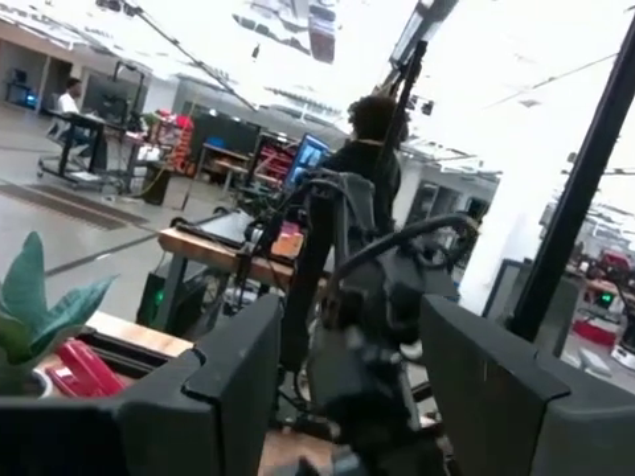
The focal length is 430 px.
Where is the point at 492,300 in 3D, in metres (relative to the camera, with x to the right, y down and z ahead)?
(0.993, 0.357, 2.414)

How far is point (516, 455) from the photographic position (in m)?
0.066

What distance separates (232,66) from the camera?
513.9 centimetres

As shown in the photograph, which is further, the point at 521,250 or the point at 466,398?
the point at 521,250

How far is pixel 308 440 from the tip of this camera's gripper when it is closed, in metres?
0.658

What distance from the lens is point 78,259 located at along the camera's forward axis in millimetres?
3385

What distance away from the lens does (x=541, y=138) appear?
4321mm

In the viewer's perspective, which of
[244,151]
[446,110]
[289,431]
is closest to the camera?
[289,431]

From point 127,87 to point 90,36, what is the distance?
72.8 centimetres

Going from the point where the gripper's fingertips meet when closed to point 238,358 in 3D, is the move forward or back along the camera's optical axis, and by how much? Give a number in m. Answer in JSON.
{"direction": "back", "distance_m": 0.040}

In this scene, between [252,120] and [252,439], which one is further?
[252,120]

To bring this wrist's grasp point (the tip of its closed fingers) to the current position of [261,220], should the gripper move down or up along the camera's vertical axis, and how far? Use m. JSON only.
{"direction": "up", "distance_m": 0.092}

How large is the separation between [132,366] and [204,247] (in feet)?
3.439

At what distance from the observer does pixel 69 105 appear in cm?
523.1

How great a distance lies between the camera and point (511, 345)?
75mm

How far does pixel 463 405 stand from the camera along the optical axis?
8.2cm

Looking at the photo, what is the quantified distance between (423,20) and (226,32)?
3442mm

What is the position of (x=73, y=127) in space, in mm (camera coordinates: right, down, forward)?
(-3037, -1373, 5313)

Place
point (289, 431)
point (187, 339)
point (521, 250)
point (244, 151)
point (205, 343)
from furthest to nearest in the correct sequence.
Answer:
point (244, 151) → point (521, 250) → point (187, 339) → point (289, 431) → point (205, 343)

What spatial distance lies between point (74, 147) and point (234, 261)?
469.5 centimetres

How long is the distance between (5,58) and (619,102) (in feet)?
21.417

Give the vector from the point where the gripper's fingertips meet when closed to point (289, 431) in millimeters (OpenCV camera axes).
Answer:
(-57, 297, 587)

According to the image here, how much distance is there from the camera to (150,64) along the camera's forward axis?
515.8cm

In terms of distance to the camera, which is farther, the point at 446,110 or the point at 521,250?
the point at 446,110

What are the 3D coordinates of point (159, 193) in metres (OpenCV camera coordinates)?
(-1.983, -0.554, 5.378)

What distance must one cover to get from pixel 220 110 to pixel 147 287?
364.6 cm

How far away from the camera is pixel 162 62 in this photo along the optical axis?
5.153m
